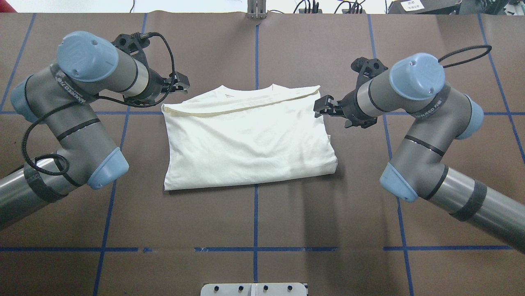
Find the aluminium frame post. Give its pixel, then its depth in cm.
(256, 9), 99.1 cm
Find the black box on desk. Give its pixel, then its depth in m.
(396, 7), 1.118 m
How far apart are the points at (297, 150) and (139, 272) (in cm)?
52.9
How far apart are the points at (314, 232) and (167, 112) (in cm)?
55.0
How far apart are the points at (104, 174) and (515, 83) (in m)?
1.218
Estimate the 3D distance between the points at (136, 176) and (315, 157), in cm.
51.6
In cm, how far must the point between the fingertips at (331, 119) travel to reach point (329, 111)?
7.7
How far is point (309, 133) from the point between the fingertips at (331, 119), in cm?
9.5
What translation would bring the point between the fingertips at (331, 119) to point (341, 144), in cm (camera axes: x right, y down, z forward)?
5.0, 6.7, 8.6
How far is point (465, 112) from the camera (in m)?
0.505
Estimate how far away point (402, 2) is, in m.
1.111
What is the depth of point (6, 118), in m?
0.881
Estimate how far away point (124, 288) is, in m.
0.717
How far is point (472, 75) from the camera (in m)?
0.960
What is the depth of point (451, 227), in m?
0.786
